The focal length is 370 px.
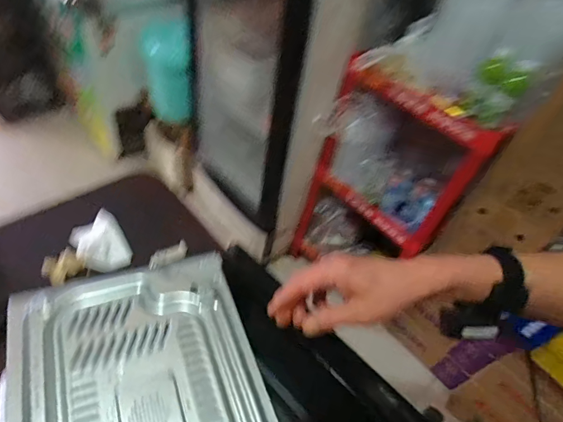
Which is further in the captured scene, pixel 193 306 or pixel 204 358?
pixel 193 306

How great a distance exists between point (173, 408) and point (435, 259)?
311 millimetres

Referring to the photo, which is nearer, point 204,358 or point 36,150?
point 204,358

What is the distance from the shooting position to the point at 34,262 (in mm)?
820

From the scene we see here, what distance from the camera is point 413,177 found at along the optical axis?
1.230 m

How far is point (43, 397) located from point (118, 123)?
1.676 metres

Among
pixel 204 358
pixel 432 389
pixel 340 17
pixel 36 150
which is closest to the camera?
pixel 204 358

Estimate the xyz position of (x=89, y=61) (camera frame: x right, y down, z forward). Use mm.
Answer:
(-898, -689, 1711)

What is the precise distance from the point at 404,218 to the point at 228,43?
0.879m

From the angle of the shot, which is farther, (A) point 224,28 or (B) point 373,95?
(A) point 224,28

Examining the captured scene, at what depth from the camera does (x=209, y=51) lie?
1.429 metres

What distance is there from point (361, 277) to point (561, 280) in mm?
194

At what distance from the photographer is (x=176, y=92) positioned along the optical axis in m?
1.585

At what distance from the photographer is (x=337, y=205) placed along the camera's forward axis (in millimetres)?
1426

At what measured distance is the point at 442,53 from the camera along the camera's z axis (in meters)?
1.026

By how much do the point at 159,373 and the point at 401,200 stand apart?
999 mm

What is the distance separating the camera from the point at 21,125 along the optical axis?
2.072 m

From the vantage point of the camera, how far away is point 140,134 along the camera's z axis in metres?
1.782

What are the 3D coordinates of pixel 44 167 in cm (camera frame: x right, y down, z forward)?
(-126.6, -22.7, 189.7)

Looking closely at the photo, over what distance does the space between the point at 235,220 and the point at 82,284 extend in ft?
3.783

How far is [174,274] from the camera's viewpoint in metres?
0.465

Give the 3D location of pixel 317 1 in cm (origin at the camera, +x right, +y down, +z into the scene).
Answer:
(10.1, -62.8, 121.0)

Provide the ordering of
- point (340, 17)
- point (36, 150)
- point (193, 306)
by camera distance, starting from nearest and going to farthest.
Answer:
1. point (193, 306)
2. point (340, 17)
3. point (36, 150)
